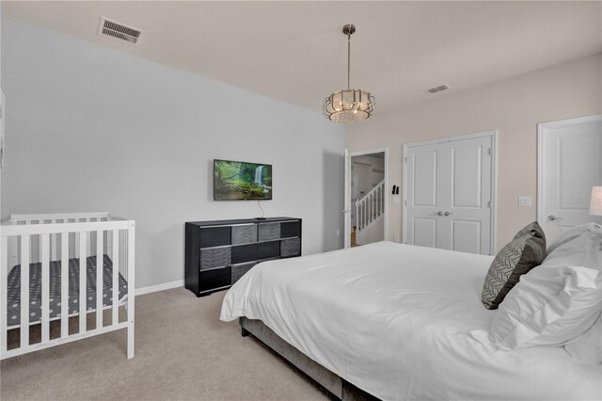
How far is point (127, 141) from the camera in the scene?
3178mm

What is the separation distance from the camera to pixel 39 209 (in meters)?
2.70

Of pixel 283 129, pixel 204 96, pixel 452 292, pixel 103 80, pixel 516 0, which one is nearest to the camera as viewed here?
pixel 452 292

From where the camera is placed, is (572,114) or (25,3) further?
(572,114)

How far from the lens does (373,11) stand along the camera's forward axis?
2.39 metres

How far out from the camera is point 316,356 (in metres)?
1.50

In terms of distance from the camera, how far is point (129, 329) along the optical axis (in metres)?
1.94

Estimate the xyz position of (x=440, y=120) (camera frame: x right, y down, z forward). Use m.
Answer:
(2.07, -1.19, 4.23)

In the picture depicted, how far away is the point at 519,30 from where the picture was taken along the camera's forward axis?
2617 millimetres

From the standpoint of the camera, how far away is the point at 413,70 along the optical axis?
3424 mm

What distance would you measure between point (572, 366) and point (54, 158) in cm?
385

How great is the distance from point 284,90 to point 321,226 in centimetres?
246

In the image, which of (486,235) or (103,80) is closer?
(103,80)

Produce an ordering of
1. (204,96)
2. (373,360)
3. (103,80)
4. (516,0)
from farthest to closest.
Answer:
(204,96), (103,80), (516,0), (373,360)

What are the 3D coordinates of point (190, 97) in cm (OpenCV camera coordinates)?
(-141, -131, 363)

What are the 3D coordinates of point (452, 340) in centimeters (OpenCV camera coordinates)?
(57, 52, 107)

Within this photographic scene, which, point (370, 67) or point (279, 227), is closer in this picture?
point (370, 67)

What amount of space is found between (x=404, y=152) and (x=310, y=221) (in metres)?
1.96

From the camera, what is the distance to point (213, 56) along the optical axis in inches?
125

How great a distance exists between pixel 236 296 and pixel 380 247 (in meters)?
1.50

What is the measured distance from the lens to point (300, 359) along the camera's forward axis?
1.69 metres

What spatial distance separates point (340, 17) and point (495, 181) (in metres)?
2.84

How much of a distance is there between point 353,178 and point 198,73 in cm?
614
